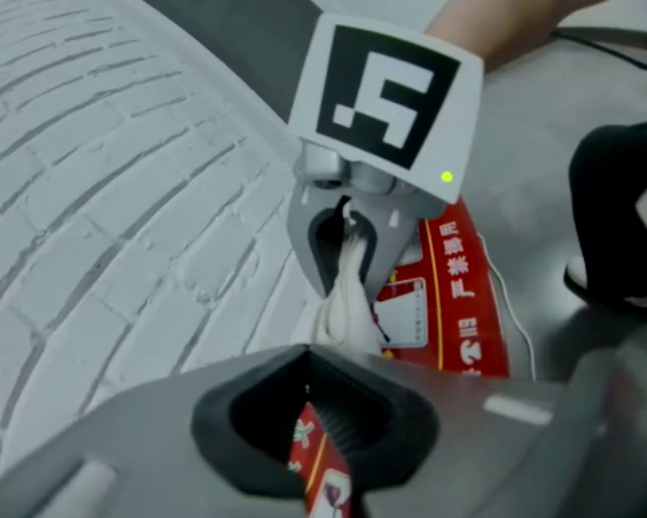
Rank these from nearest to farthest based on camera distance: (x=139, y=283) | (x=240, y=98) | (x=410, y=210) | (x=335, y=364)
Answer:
(x=335, y=364), (x=410, y=210), (x=139, y=283), (x=240, y=98)

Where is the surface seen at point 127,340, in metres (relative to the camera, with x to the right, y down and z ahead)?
(-0.184, 0.084, 0.135)

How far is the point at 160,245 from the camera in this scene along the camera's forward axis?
0.592 feet

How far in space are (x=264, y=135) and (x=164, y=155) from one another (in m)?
0.211

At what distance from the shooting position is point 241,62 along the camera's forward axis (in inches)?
10.37

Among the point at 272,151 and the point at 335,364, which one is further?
the point at 272,151

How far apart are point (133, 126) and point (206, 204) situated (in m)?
0.155

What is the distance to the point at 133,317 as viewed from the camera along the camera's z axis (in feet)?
0.475

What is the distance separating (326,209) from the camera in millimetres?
143

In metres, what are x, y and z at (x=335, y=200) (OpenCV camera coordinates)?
(0.009, -0.041, 0.137)

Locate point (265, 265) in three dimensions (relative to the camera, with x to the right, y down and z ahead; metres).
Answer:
(-0.084, 0.010, 0.288)

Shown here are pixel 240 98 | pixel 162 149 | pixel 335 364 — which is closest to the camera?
pixel 335 364

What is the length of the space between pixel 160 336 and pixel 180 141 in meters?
0.261

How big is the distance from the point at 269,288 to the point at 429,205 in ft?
0.761

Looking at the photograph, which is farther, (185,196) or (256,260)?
(256,260)

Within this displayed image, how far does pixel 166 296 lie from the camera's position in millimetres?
176

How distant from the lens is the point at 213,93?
0.276 metres

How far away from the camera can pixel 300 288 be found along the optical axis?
33.0 cm

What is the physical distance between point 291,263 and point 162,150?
0.255 metres

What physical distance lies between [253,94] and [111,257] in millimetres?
373

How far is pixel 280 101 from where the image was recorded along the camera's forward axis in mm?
323

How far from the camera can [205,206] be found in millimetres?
234

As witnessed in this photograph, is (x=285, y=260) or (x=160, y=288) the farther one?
(x=285, y=260)
